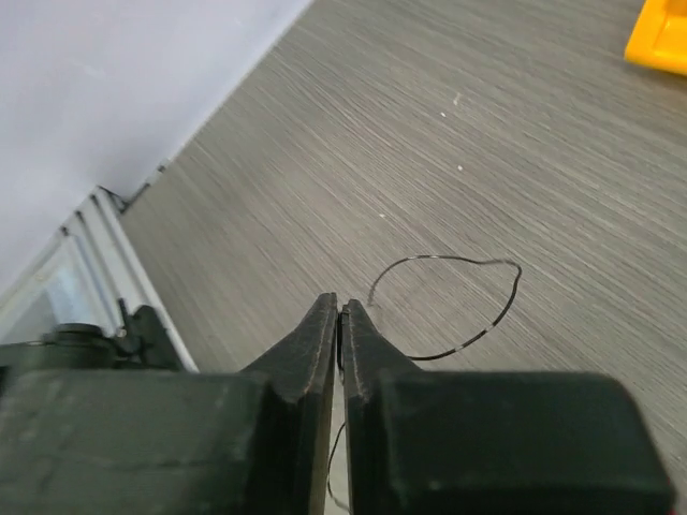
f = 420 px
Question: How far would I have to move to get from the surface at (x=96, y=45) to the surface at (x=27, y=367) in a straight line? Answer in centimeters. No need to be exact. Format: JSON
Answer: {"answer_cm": 35}

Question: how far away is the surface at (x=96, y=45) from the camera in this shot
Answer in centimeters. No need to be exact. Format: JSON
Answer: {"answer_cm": 44}

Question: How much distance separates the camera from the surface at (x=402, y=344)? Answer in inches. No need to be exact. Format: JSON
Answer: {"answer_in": 12}

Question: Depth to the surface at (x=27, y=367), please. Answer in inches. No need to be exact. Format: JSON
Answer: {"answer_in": 11}

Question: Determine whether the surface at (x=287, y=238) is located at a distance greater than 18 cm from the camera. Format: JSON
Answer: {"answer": true}

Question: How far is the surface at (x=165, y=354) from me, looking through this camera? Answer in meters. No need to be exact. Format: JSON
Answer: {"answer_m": 0.40}

